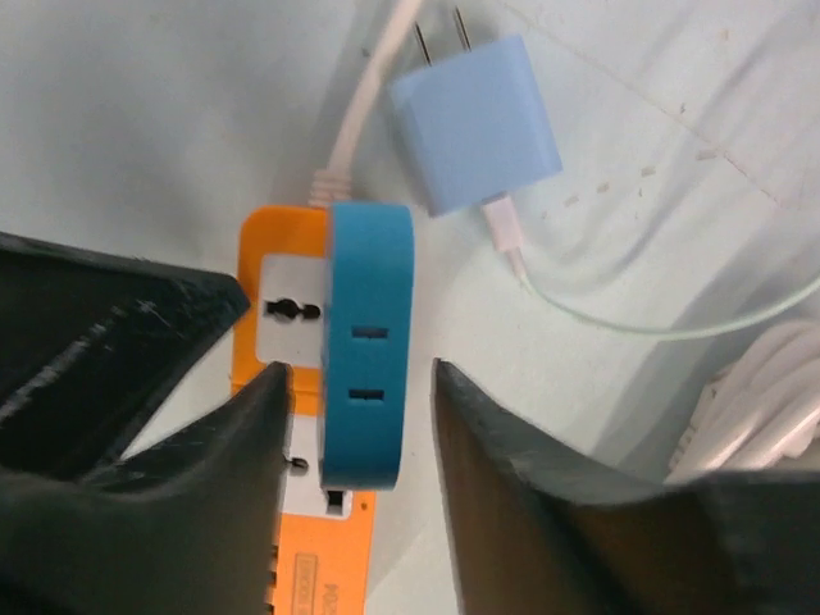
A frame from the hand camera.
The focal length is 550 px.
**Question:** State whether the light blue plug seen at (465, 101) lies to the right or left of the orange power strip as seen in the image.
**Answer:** Right

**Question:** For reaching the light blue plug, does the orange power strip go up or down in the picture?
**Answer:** Up

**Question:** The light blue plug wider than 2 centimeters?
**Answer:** Yes

